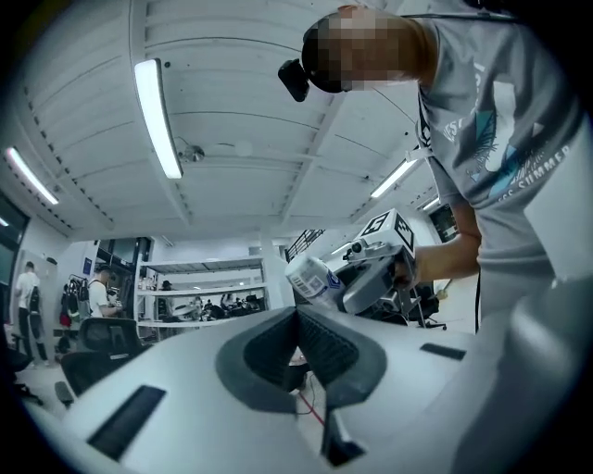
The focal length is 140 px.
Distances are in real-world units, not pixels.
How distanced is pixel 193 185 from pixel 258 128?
131.8cm

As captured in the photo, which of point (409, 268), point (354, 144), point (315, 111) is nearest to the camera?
point (409, 268)

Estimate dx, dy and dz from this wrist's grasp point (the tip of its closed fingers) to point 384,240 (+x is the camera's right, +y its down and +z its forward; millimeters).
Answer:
(135, -47, 87)

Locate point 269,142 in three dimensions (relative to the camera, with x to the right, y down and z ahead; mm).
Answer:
(-317, -1177, 1519)

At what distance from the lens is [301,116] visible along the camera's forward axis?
1285 mm

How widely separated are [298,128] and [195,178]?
1.600 meters

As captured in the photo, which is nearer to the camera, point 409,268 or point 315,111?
point 409,268

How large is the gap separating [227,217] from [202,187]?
2.908ft

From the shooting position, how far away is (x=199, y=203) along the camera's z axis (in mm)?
2160

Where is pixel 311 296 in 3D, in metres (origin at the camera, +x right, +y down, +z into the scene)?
(0.019, 0.068, 0.149)

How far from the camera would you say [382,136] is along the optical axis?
1.584 metres

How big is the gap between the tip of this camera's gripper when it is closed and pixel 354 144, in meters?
2.275

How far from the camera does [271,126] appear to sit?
1.341 metres

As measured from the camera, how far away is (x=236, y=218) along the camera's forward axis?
2733mm

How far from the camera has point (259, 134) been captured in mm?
1403

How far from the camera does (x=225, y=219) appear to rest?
2655 millimetres

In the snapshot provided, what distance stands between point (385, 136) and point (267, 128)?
67.33 inches

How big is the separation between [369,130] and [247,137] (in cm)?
160.3

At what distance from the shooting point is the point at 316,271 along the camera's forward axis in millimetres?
147

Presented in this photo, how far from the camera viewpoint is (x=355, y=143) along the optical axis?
66.74 inches

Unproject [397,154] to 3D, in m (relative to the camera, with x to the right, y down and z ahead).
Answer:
(1.819, -1.457, 1.903)

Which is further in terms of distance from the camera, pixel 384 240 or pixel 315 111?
pixel 315 111

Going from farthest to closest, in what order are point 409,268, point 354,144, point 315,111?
point 354,144
point 315,111
point 409,268

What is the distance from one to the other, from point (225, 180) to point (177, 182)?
0.756m
